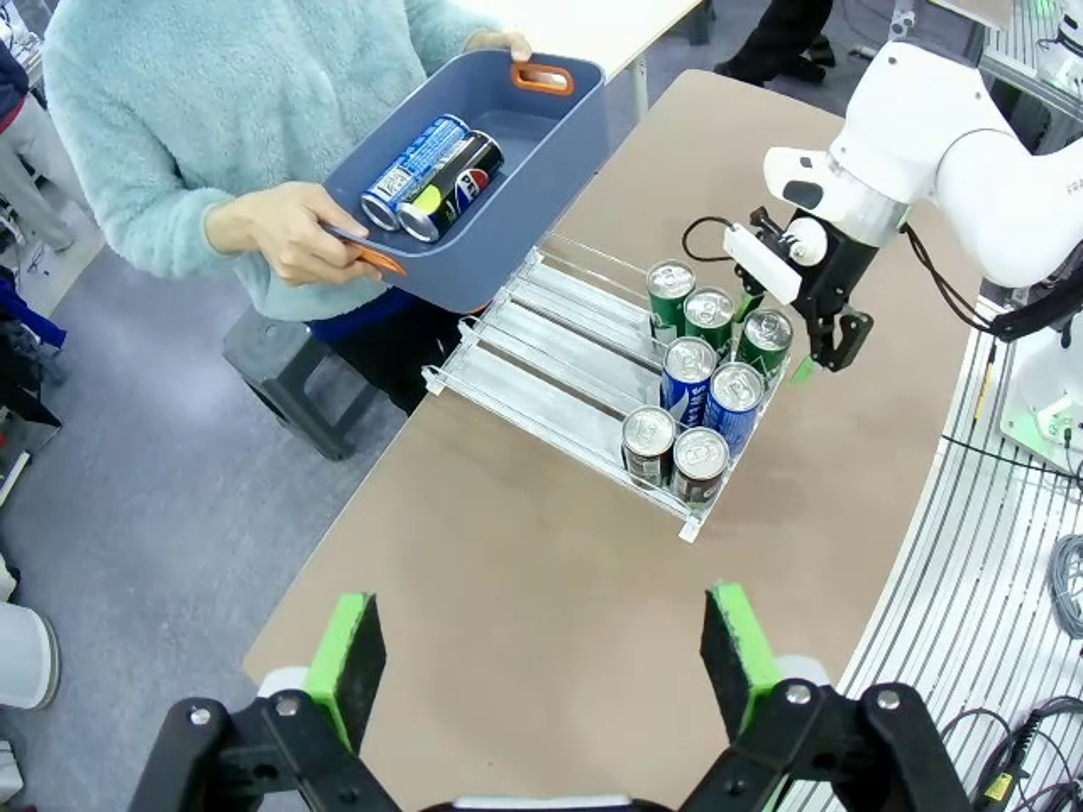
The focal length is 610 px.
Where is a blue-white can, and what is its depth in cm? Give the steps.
Location: (689, 356)
Edges: (662, 376), (708, 386)
Span in pixels = √((708 − 662)² + (386 − 376)²) = 47 px
Real span ≈ 4.6 cm
Depth = focal length × real span / span in pixels = 610 × 4.6 / 47 = 59.7 cm
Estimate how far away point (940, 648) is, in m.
0.647
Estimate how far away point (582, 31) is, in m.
1.080
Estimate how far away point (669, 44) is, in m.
2.383
